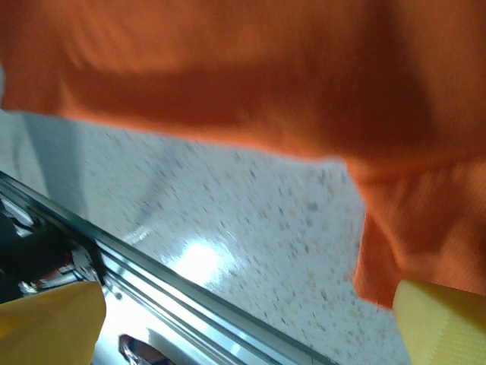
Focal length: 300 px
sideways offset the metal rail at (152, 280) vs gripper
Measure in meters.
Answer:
Left 0.090 meters
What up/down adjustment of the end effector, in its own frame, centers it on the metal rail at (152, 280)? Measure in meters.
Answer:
Down 0.136 meters
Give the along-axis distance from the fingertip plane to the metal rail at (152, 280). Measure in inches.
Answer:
5.8 inches
